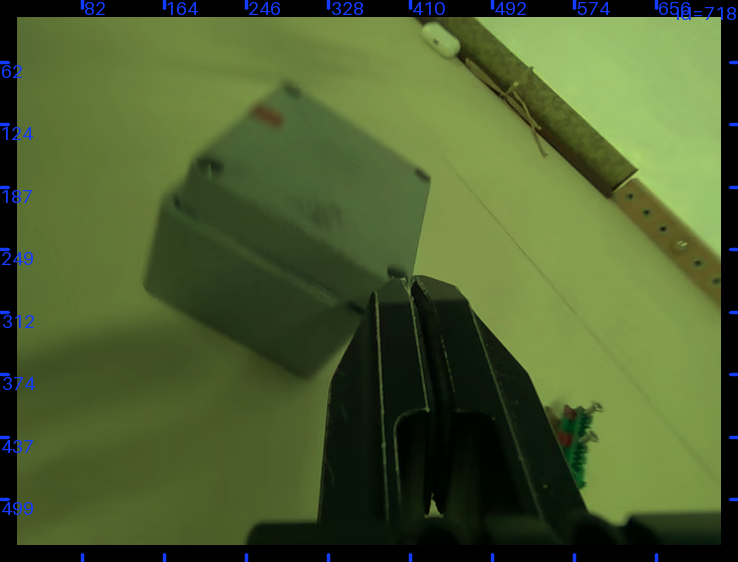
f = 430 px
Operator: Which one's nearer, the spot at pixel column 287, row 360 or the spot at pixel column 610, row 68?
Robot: spot at pixel column 287, row 360
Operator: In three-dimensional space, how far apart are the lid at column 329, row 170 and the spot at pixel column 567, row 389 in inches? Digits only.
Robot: 6.6
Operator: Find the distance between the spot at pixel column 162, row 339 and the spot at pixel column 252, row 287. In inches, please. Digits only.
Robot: 1.4
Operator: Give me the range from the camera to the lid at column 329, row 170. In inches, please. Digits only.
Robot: 5.4
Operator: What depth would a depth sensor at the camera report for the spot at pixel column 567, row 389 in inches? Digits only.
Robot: 8.7
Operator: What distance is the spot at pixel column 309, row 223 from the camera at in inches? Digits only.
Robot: 4.5
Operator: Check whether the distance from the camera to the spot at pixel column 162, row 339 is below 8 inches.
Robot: yep
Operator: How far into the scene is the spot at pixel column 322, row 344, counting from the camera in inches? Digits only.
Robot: 5.3
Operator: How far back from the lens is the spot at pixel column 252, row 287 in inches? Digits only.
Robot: 4.9
